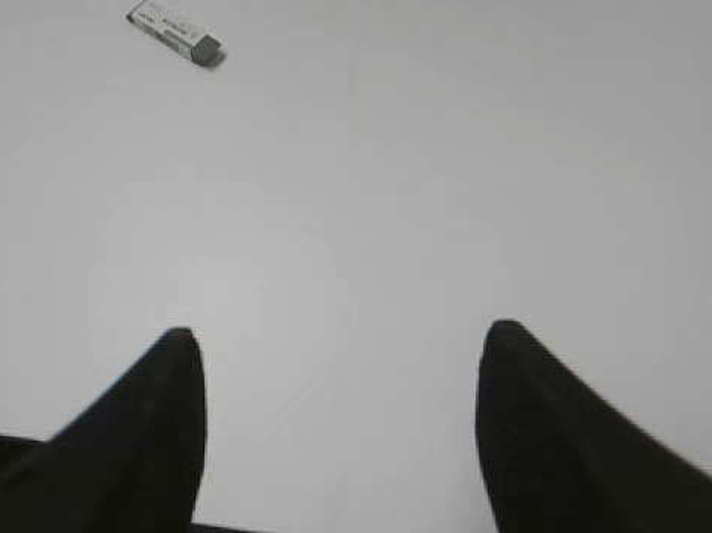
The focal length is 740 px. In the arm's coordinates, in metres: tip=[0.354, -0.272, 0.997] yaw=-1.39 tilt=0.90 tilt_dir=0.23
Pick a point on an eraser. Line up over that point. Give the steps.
Eraser: at (152, 15)
Spot straight below the gripper: (374, 519)
Gap right in the picture ~ -0.116 m
Gap up in the picture ~ 0.268 m
Picture right, in the arm's axes = (cos(yaw), sin(yaw)) = (cos(-1.39), sin(-1.39)) = (0.180, -0.984)
Picture up, in the arm's axes = (-sin(yaw), cos(yaw)) = (0.984, 0.180)
Move = gap right * picture right + gap up * picture up = -0.116 * (0.180, -0.984) + 0.268 * (0.984, 0.180) = (0.243, 0.162) m
New position = tip + move = (0.354, -0.272) + (0.243, 0.162) = (0.597, -0.110) m
Length of the move = sqrt(0.243**2 + 0.162**2) = 0.292 m
Lined up to begin with (within 0.02 m)? 0.292 >= 0.02, so no
